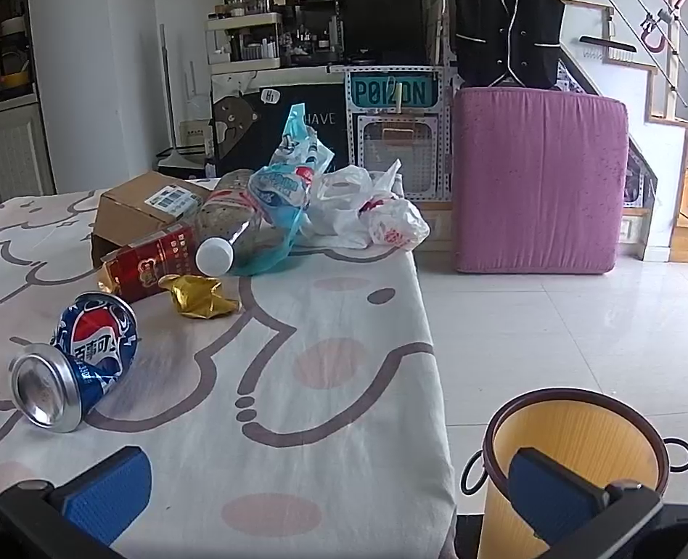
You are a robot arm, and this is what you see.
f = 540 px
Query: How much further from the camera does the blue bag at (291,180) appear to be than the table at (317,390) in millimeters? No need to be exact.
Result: 174mm
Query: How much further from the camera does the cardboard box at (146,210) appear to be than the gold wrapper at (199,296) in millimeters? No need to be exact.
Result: 72mm
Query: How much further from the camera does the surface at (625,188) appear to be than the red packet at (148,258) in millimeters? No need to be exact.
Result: 1768mm
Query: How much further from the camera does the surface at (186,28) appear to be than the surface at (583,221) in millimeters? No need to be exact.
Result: 370mm
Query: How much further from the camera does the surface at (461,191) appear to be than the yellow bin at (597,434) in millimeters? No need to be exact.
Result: 1406mm
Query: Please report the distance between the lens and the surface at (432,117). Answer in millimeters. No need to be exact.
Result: 2184mm
